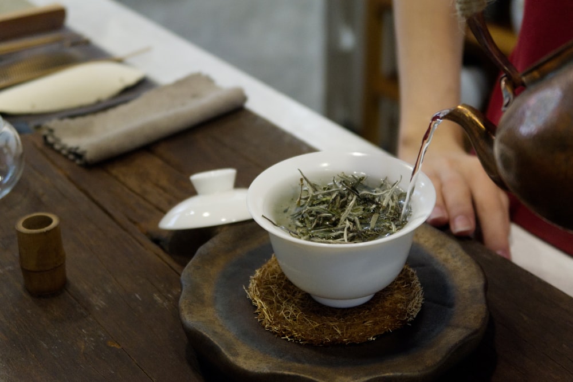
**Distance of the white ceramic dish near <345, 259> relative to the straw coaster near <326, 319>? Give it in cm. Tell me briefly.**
~4.7 cm

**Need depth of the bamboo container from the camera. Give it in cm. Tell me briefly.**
It's roughly 59.2 cm from the lens.

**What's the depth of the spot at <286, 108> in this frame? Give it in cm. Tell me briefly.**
Its depth is about 86.8 cm.

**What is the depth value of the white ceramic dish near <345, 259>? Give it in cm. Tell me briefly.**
I'd say 53.3 cm.

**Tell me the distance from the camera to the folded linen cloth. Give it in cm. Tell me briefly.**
That's 79.3 cm.

